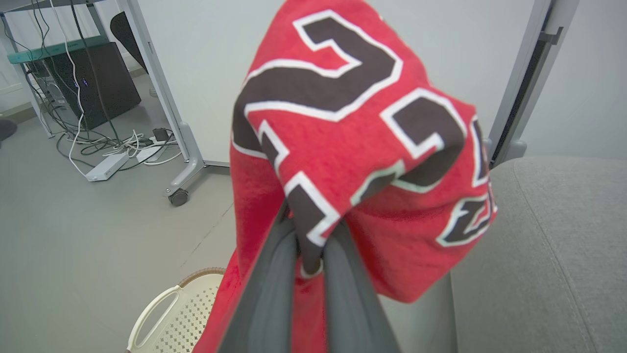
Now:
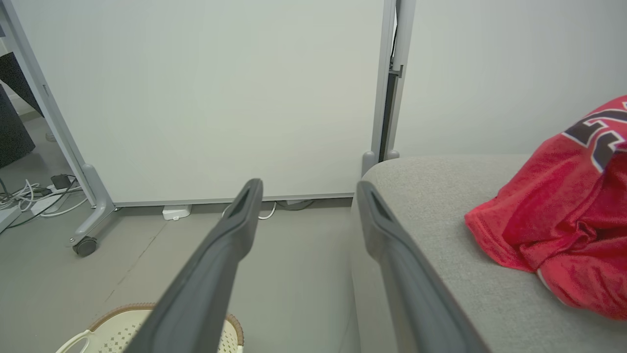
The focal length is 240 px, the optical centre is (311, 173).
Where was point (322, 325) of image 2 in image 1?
[402, 330]
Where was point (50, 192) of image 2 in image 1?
[151, 143]
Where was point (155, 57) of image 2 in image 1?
[253, 12]
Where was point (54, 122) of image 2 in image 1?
[157, 78]
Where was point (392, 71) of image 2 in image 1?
[543, 35]
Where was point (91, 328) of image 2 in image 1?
[181, 284]
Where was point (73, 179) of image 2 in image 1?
[171, 133]
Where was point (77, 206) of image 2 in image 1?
[173, 158]
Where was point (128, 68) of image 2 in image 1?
[225, 25]
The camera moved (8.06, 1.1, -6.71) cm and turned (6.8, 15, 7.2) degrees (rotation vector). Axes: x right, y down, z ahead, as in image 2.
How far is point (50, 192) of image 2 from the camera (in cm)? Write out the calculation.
Same point in image 1: (151, 143)
Lens distortion: too large to triangulate
Estimated depth ~ 104.7 cm
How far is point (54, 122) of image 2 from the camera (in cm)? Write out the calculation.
Same point in image 1: (157, 78)
Lens distortion: too large to triangulate
Estimated depth ~ 69.8 cm
